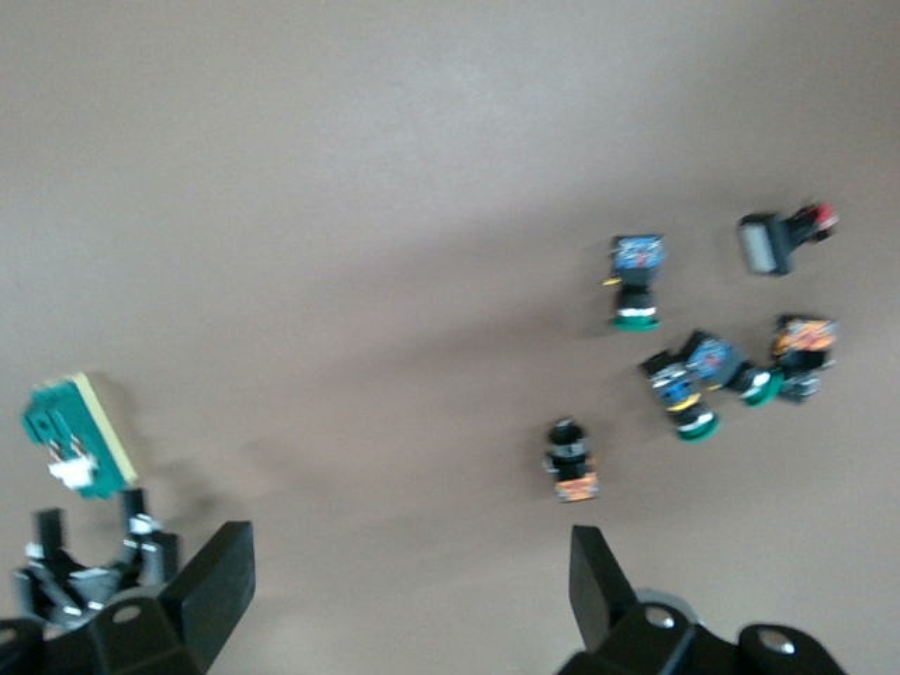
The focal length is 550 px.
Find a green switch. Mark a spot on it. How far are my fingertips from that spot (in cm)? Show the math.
Where the fingertips would meet: at (417, 537), depth ≈ 16.4 cm
Green switch: at (63, 418), depth ≈ 49.7 cm
Ahead = object depth - fingertip depth = 49.7 - 16.4 = 33.3 cm
Right of the fingertips ≈ -34.9 cm
Down from the fingertips ≈ 1.3 cm
Distance = sqrt(ahead^2 + right^2 + down^2) = sqrt(33.3^2 + (-34.9)^2 + 1.3^2) = 48.3 cm
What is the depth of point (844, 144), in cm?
42.9
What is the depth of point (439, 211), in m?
0.463
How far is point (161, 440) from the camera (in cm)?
54.7
